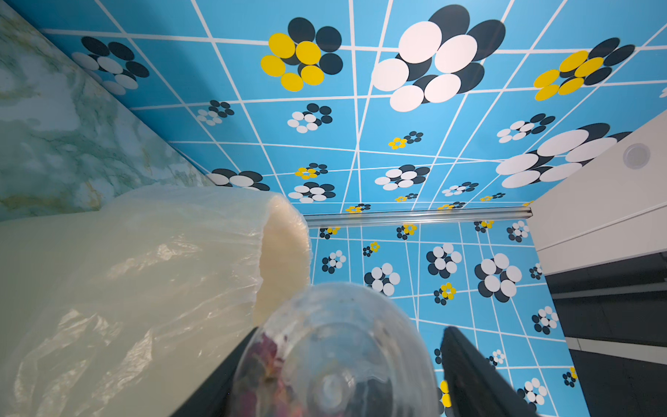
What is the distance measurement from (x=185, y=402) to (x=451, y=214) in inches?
34.24

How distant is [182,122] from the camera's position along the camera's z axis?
0.459m

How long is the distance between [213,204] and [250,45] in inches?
9.34

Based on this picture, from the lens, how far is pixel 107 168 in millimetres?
365

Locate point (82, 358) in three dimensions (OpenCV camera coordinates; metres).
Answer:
(-0.133, 0.075, 0.145)

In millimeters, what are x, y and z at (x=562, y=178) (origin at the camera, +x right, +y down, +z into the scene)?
(624, -76, 630)

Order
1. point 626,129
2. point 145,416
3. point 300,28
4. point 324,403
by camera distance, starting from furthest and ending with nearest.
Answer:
point 626,129, point 300,28, point 145,416, point 324,403

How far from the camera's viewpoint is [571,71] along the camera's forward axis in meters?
0.344

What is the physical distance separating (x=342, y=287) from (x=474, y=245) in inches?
33.19

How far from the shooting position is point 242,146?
1.710 feet

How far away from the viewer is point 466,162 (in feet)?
1.840

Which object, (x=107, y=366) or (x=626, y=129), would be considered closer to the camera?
(x=107, y=366)

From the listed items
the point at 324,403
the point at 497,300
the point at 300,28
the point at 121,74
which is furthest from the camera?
the point at 497,300

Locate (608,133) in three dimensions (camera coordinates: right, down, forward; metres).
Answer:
(0.575, -0.147, 0.473)

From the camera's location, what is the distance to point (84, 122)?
33.6 centimetres

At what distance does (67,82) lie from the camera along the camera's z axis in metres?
0.318

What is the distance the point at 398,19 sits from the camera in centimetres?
28.6

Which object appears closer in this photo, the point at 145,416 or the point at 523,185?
the point at 145,416

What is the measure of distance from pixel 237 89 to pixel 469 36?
33.7 cm

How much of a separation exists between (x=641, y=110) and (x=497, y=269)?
487 mm

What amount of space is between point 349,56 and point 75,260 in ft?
1.088

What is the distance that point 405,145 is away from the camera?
0.506 metres

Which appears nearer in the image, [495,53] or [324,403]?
[324,403]
